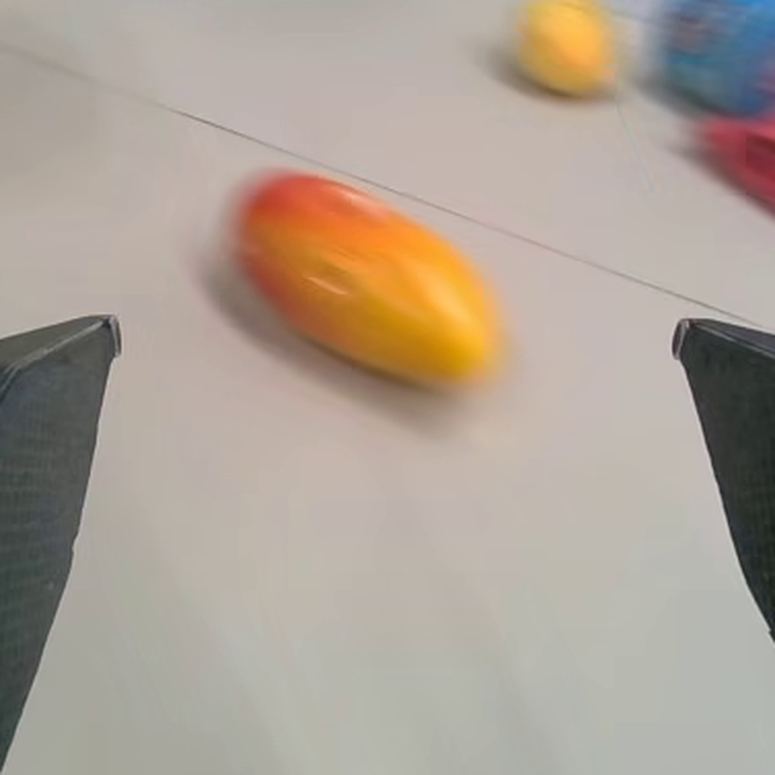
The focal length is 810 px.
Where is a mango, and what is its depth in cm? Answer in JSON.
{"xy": [360, 276], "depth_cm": 25.2}
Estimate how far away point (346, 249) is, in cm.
25.6
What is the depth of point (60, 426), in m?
0.083
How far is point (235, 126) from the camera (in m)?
0.403
